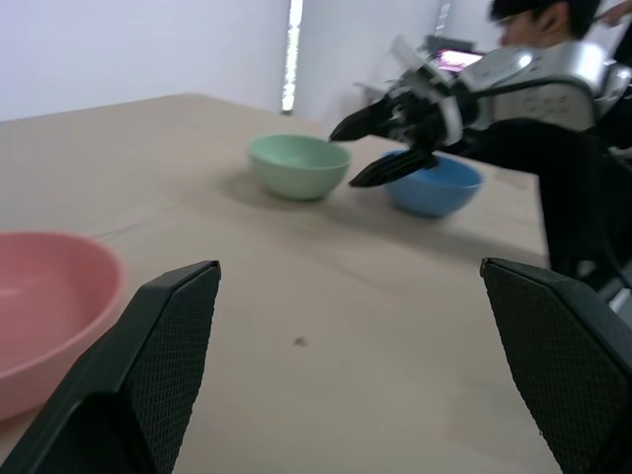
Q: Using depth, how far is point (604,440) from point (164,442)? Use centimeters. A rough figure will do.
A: It's about 7 cm.
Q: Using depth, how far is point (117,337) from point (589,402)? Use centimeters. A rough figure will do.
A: It's about 8 cm.
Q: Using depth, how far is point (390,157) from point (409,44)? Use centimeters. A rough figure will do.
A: It's about 10 cm.
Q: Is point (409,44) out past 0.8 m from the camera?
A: No
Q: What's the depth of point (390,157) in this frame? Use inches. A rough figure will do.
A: It's about 16 in away.
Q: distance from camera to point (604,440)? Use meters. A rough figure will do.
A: Its depth is about 0.06 m.
